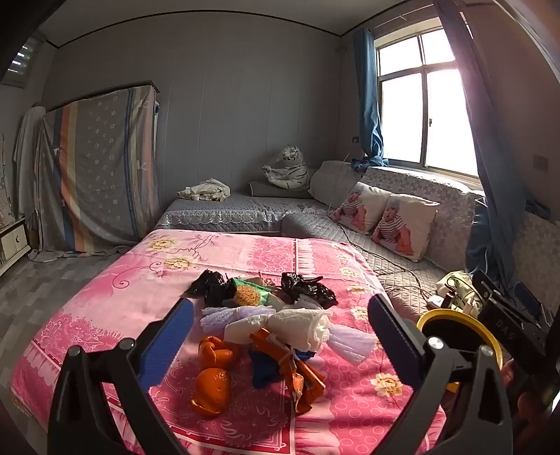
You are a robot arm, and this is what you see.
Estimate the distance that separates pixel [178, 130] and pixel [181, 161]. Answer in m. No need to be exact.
around 0.4 m
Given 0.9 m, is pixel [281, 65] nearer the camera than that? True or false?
false
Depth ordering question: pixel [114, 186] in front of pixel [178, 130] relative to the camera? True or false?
true
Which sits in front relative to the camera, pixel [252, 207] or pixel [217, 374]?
pixel [217, 374]
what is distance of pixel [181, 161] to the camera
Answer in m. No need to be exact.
around 2.2 m
